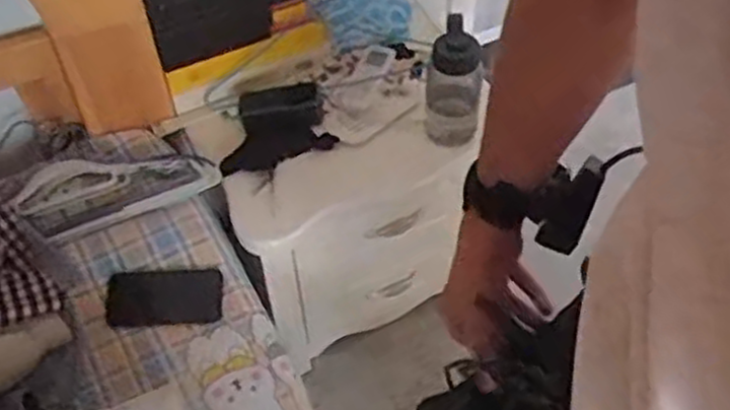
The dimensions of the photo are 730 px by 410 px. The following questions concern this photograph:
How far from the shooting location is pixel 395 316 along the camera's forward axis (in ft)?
5.012

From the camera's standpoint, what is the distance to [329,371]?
4.869 ft

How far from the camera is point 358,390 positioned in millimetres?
1481

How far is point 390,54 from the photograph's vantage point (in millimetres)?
1354

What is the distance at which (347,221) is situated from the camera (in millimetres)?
1216

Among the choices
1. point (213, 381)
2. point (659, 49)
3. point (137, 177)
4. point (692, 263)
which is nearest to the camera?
point (659, 49)

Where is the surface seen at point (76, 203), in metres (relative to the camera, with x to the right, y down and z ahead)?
(-0.431, -0.002, 1.155)

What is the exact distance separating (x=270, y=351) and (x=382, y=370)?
491mm

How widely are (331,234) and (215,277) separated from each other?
0.199 metres

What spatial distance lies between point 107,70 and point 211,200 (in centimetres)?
24.5

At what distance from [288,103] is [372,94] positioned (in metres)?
0.142

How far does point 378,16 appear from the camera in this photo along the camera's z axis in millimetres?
1373

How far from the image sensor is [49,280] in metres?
1.033

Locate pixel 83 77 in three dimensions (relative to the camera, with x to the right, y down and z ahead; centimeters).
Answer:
(-41.4, -18.7, 113.9)

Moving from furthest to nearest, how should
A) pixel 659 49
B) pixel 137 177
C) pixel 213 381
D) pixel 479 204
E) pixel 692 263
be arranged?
pixel 137 177, pixel 213 381, pixel 479 204, pixel 692 263, pixel 659 49

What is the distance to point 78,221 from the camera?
1.141 meters

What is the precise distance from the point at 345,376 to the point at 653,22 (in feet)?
4.146

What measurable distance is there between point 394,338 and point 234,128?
0.543 metres

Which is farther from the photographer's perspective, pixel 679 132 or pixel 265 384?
pixel 265 384

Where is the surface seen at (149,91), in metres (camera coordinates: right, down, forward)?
(-0.342, -0.179, 1.226)

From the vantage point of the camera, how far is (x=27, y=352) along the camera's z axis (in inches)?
38.85

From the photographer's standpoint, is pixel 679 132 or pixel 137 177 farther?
pixel 137 177

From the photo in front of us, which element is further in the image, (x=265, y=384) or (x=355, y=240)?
(x=355, y=240)
